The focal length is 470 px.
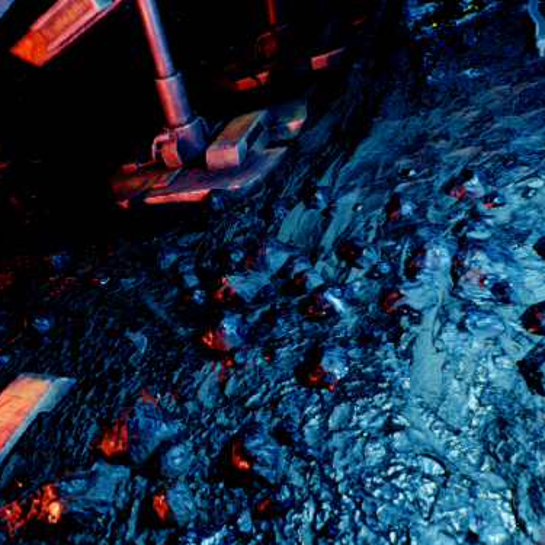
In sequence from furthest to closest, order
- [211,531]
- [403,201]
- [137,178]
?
1. [137,178]
2. [403,201]
3. [211,531]

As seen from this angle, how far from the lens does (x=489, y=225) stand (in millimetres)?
2793

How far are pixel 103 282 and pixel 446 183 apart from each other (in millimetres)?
2499

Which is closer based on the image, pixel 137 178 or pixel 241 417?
pixel 241 417

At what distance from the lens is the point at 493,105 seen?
3.94 m

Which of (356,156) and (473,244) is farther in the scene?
(356,156)

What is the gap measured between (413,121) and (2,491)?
399 cm

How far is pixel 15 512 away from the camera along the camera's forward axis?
195 centimetres

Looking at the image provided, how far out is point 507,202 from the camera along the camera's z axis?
2963 millimetres

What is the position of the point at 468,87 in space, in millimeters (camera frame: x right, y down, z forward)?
(1676, -1600, 4280)

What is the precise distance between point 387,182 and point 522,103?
1275 mm

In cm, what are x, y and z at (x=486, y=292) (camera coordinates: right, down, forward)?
(104, 10, 243)

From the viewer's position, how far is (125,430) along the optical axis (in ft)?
6.67

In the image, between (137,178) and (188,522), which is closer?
(188,522)

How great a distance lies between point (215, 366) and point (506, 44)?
14.5ft

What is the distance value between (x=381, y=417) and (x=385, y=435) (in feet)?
0.27

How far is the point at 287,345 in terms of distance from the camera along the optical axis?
8.02 ft

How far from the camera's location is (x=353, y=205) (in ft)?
11.2

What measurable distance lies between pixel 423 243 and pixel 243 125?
2476 millimetres

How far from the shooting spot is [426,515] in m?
1.63

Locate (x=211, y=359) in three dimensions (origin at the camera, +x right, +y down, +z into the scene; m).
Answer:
(-0.34, 0.47, 2.46)

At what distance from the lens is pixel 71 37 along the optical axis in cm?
345

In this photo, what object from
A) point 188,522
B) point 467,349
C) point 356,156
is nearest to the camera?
point 188,522
